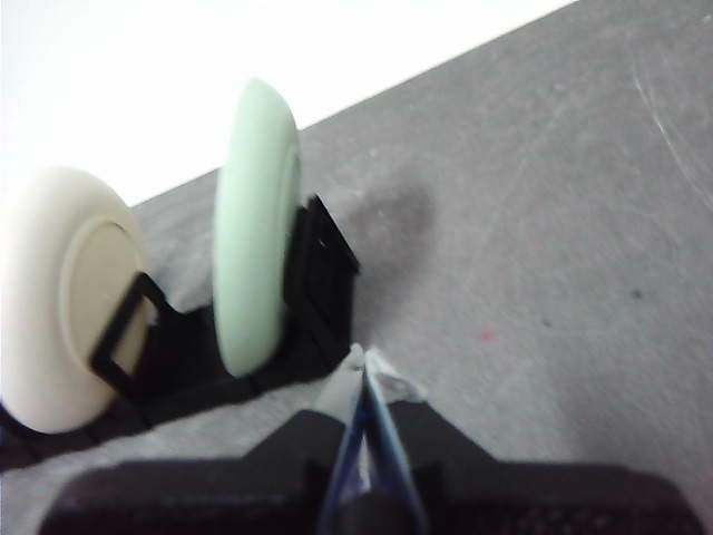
Input: The point at (468, 447) is how far from the camera?
Output: Around 83 millimeters
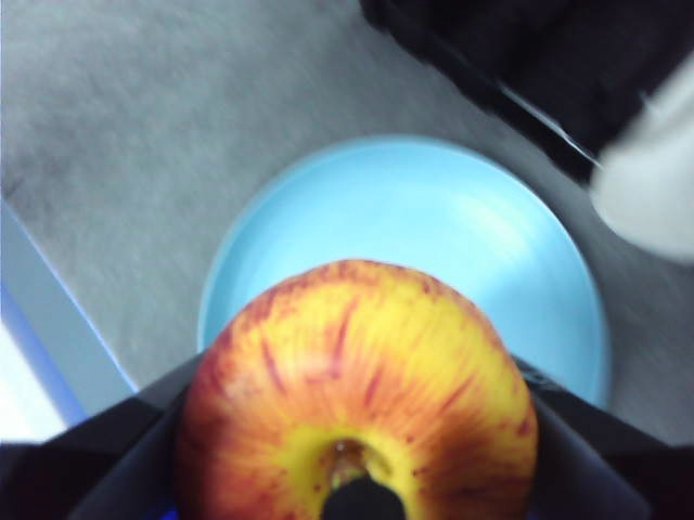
Input: The point at (406, 68) is how far from the camera?
Output: Around 297 millimeters
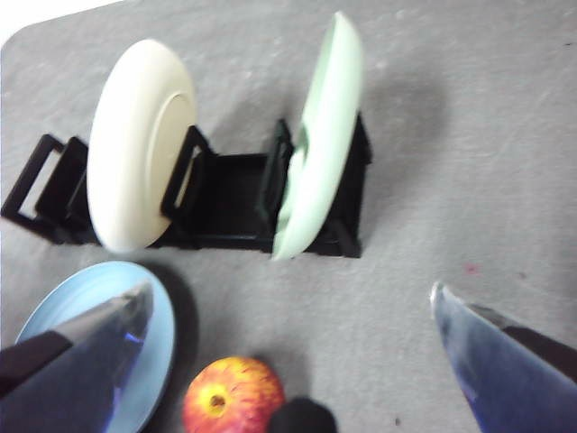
Input: The point at (202, 262) is how far from the camera?
Output: Around 430 millimeters
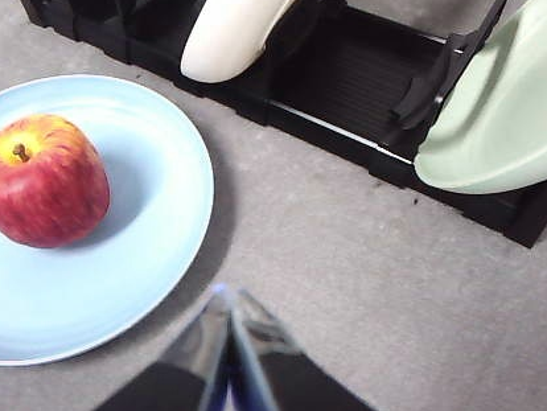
Input: The point at (243, 307) is how far from the camera?
Output: Around 122 millimeters
